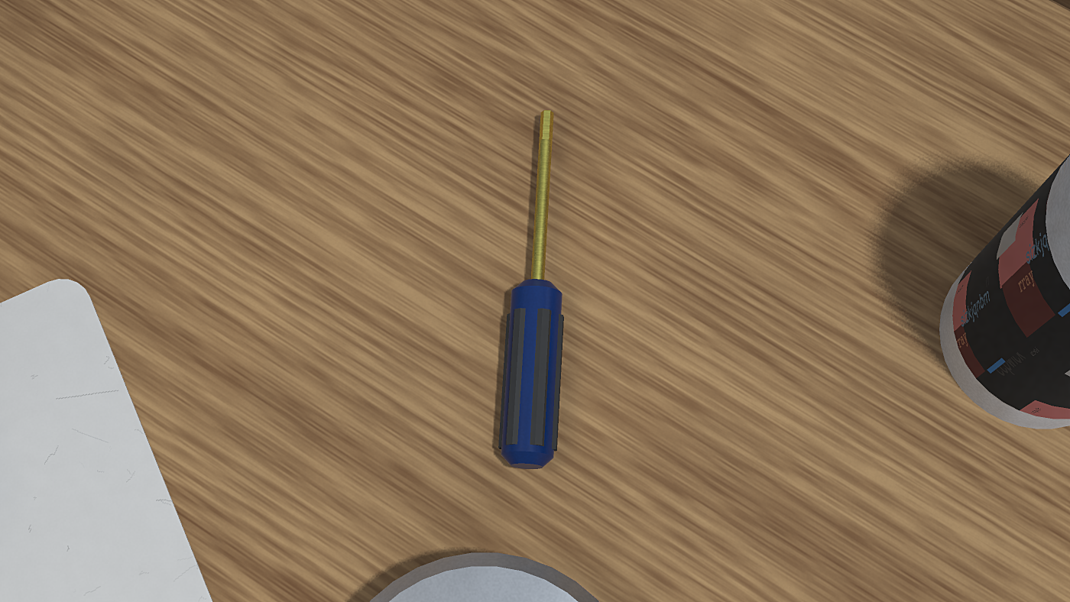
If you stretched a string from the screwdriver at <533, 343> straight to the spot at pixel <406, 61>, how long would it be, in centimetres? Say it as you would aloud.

Eleven centimetres

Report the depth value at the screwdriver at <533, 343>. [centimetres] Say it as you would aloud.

Forty centimetres

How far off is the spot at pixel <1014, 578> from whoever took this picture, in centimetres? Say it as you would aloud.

Forty centimetres

